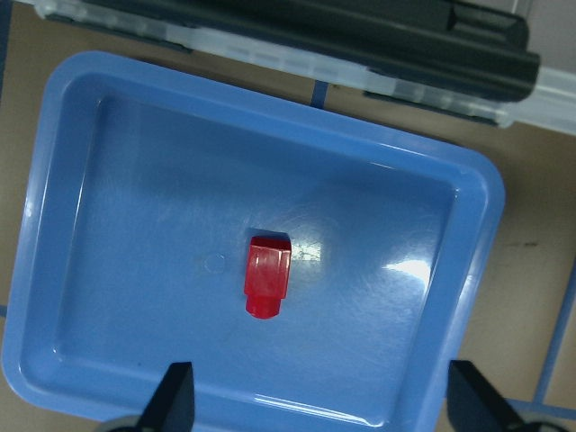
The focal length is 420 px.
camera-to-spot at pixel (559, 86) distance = 15.1 centimeters
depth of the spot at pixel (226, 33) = 14.7 centimeters
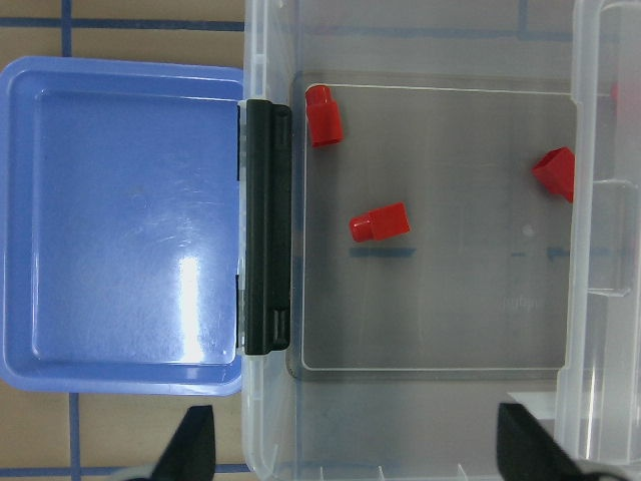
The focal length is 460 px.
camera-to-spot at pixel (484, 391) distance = 51.4 centimeters
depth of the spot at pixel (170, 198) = 48.7 centimeters
